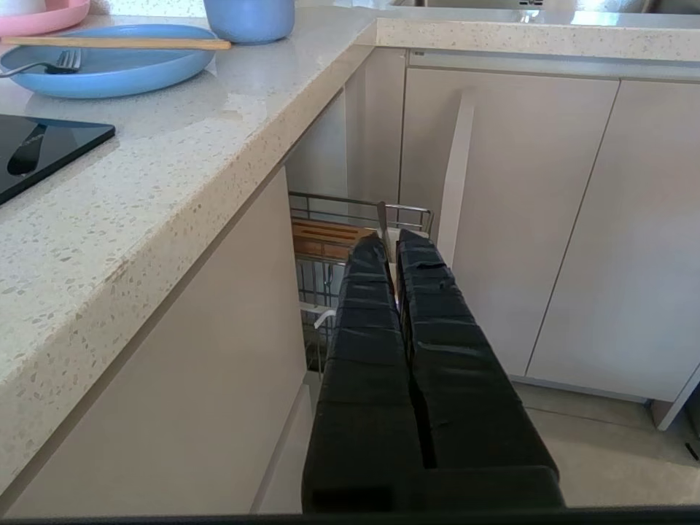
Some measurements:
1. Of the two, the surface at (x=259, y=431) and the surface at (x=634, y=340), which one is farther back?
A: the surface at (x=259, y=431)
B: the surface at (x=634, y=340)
B
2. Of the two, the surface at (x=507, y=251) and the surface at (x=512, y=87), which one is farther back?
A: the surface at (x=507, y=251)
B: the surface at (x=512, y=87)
A
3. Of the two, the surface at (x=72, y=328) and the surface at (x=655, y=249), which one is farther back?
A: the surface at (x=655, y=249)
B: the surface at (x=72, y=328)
A
